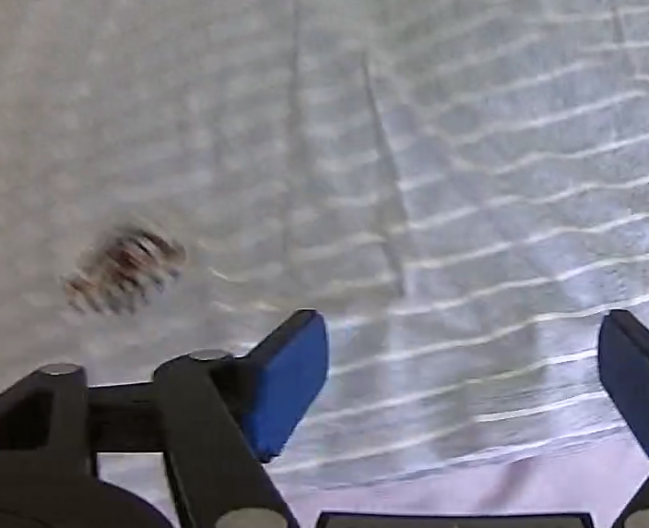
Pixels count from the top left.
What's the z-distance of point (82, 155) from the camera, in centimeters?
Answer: Roughly 34.8 cm from the viewpoint.
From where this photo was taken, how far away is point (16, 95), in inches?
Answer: 14.9 in or so.
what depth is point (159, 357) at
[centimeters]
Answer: The depth is 30.3 cm.
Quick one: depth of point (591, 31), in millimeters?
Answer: 291 mm.
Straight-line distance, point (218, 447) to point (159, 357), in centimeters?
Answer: Around 23.5 cm, point to point.
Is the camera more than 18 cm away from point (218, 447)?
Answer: No
